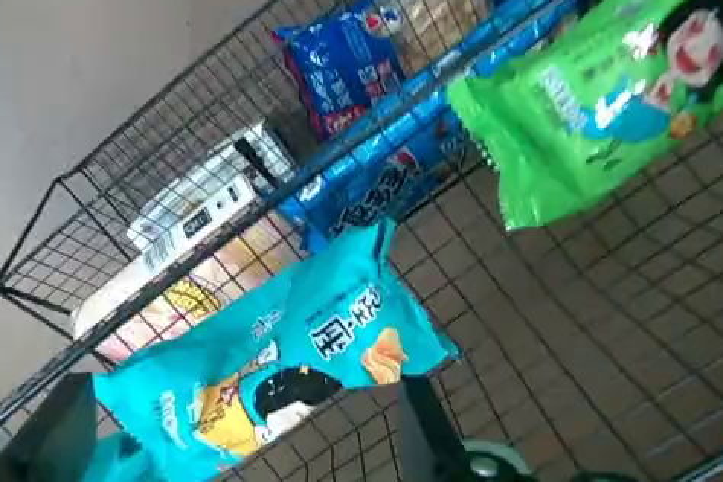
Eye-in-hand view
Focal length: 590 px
lateral correction for the teal chips bag at (282, 368) (millimetres; use signs: + is right):
+9
offset from gripper axis to the green bag at (626, 87) (millimetres; count right and down as positive):
[+103, -79]
the green bag at (626, 87) distance along gripper axis (millimetres):
15
jaw tips to the teal chips bag at (282, 368) forward along the approach axis (millimetres):
22
